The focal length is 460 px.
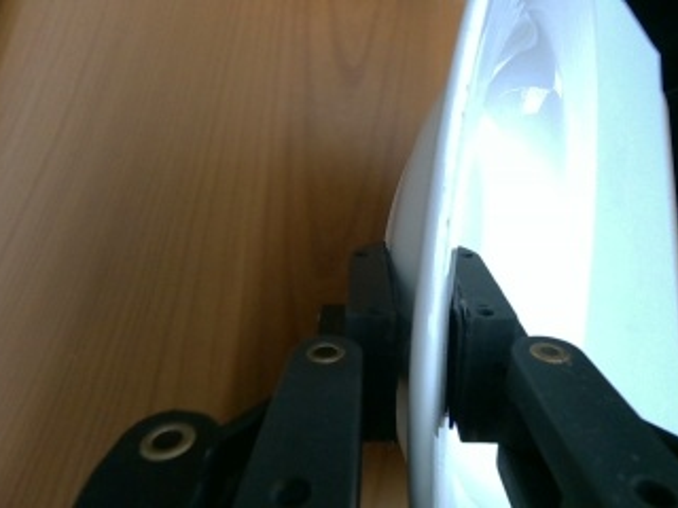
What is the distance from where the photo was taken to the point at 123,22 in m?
0.156

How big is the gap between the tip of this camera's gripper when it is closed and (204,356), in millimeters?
80

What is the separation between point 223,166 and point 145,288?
0.169 ft

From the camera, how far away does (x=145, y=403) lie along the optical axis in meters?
0.143

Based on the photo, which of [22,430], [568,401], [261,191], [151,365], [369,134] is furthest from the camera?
[369,134]

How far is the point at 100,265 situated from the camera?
142mm

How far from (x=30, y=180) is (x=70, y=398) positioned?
6.2cm

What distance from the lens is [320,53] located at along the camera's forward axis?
0.204m

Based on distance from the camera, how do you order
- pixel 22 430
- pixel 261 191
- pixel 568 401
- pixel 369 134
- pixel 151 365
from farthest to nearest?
pixel 369 134 → pixel 261 191 → pixel 151 365 → pixel 22 430 → pixel 568 401

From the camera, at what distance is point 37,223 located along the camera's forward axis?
134 millimetres

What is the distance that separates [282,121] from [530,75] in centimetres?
9.5

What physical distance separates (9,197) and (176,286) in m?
0.051

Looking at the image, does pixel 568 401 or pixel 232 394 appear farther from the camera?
pixel 232 394

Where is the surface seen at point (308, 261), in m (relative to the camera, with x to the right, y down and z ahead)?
(-0.012, 0.003, 0.184)

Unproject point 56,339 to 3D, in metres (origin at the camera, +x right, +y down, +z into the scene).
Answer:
(-0.078, 0.024, 0.132)

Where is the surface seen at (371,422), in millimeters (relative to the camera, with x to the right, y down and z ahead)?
(6, 28, 76)

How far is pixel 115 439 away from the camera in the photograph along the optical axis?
0.448 ft

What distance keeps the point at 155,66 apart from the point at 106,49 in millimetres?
15

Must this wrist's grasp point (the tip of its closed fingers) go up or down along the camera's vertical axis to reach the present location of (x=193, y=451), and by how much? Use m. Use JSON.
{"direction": "down", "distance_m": 0.017}

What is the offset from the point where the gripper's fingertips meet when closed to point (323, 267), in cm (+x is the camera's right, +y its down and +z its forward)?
(-2.3, -0.1, 7.6)

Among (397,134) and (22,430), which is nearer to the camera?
(22,430)

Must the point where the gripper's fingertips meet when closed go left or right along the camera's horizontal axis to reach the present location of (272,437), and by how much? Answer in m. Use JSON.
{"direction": "left", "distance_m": 0.024}

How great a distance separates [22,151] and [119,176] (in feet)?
0.082

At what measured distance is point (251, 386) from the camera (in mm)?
163

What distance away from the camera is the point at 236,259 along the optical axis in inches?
6.57

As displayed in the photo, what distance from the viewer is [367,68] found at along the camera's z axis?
0.721 feet

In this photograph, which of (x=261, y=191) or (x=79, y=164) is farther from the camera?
(x=261, y=191)
